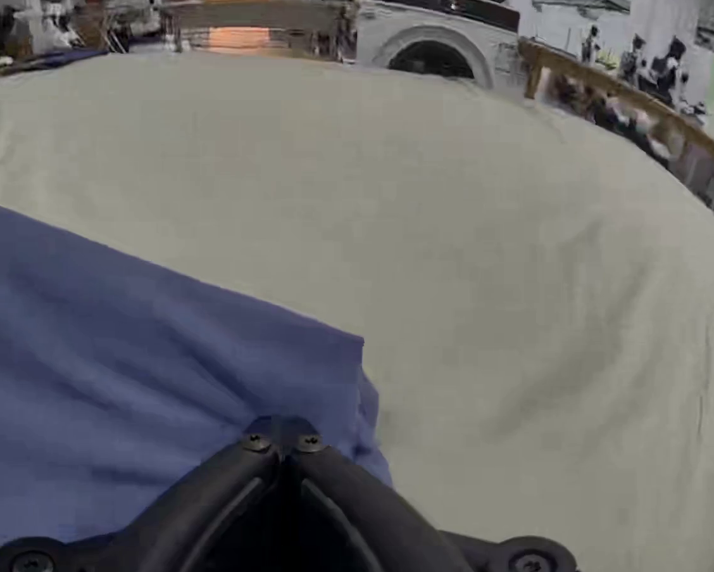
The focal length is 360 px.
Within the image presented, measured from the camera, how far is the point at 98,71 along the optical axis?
1.785 ft

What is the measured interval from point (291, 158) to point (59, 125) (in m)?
0.31

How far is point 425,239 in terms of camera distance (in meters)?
0.24

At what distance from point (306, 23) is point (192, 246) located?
56.73 inches

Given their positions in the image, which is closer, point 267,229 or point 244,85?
point 267,229

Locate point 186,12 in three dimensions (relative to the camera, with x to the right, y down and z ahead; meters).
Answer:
(-0.662, -1.161, 1.098)

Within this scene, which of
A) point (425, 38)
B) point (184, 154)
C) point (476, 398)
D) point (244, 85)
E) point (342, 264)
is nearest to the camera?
point (476, 398)

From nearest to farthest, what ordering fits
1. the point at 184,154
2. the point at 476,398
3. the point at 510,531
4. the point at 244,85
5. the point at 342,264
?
the point at 510,531
the point at 476,398
the point at 342,264
the point at 184,154
the point at 244,85

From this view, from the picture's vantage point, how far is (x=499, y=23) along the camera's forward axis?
3.302 feet

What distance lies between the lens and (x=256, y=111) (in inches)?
15.14

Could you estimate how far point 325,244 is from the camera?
0.21 meters

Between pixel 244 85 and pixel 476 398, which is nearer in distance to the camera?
pixel 476 398

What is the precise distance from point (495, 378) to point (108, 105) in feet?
1.75

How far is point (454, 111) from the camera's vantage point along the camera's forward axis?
517mm

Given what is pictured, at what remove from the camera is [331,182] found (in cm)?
27.5

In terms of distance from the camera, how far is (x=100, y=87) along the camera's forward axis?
1.438 feet

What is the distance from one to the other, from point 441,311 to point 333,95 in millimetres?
417

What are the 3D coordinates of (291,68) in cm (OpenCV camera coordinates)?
(-11.8, -44.8, 64.3)

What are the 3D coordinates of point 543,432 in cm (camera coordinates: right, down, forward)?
(9.0, 6.8, 15.0)

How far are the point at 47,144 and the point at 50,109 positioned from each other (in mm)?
168

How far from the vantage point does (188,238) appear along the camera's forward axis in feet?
0.64

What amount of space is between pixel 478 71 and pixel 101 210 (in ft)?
4.44
